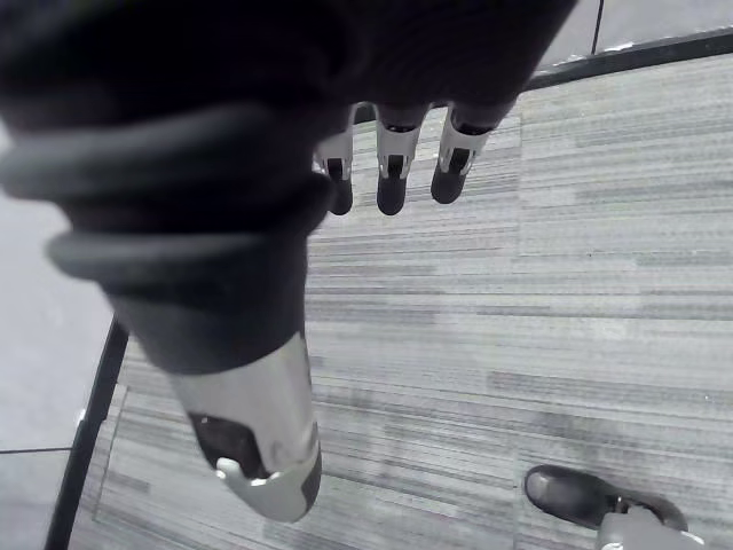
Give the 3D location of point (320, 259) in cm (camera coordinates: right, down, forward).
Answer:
(-8.2, -6.3, 77.5)

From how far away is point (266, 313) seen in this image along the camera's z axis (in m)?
0.061

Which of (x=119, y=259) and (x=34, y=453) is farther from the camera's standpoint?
(x=34, y=453)

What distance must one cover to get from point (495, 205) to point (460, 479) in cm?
48.6

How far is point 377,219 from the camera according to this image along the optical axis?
0.749 metres

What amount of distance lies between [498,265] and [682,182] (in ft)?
1.013

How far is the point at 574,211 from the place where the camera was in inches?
23.59

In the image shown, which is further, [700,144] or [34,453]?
[34,453]

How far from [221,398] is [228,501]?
77.3 centimetres

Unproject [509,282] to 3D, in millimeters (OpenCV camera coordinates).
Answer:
(269, -9, 609)

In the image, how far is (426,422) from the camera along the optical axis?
0.589 metres

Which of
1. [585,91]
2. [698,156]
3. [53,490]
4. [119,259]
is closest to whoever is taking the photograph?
[119,259]

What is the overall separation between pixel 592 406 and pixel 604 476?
3.71 inches

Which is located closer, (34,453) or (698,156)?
(698,156)

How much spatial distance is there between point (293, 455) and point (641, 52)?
0.879 meters

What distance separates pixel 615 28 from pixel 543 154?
25.8 centimetres

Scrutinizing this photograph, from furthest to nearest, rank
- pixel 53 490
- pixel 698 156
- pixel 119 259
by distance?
pixel 53 490, pixel 698 156, pixel 119 259

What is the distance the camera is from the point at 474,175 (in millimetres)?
697

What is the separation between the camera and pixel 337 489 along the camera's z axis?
2.004ft

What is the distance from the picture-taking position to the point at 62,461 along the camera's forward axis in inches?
31.27

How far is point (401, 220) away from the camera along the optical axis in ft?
2.388

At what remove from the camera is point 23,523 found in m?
0.718

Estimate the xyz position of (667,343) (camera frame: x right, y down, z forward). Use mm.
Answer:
(459, 82, 505)
